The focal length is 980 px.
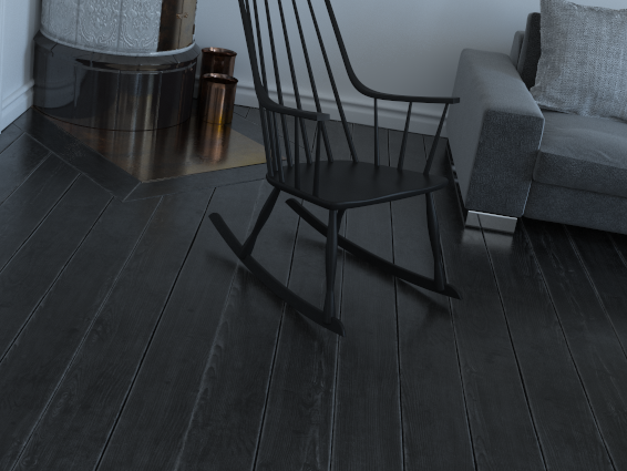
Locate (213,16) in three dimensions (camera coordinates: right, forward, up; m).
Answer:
(-0.49, 4.67, 1.07)

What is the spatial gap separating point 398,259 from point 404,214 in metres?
0.43

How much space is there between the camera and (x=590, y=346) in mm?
3083

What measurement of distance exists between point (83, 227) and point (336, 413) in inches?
47.9

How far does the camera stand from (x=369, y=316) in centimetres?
303

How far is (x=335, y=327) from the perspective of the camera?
2.84 meters

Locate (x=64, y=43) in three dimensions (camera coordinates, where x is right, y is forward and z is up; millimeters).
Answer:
(-1075, 4110, 827)

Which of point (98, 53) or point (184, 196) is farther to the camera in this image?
point (98, 53)

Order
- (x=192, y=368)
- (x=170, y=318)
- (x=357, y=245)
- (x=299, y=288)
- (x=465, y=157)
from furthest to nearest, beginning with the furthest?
(x=465, y=157) → (x=357, y=245) → (x=299, y=288) → (x=170, y=318) → (x=192, y=368)

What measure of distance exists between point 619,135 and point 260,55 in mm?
1575

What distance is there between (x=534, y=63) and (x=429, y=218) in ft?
4.84

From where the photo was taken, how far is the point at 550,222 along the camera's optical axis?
4.00 metres

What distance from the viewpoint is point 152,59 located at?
4.15 m

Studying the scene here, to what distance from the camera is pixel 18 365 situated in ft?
8.15

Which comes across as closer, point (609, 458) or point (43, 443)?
point (43, 443)

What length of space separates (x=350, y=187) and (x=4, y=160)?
1.52 m

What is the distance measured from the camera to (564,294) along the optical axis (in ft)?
11.1

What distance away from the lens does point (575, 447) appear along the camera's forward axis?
2.57 m

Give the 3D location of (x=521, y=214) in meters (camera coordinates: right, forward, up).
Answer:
(0.78, 3.76, 0.08)

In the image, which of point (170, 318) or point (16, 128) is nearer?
point (170, 318)

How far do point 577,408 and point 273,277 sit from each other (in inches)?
37.8

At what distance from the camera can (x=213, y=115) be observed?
14.7 feet

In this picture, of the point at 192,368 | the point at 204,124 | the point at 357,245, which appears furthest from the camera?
the point at 204,124
